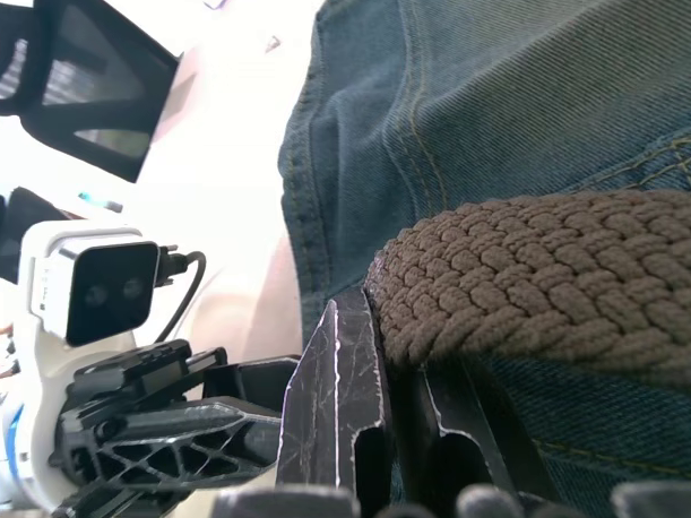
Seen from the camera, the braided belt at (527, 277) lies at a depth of 6.2 centimetres.
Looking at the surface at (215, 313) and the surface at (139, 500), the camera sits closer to the surface at (139, 500).
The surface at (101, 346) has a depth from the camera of 18.3 centimetres.
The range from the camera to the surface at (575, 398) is 10.4 centimetres.
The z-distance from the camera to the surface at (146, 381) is 16.2 centimetres.
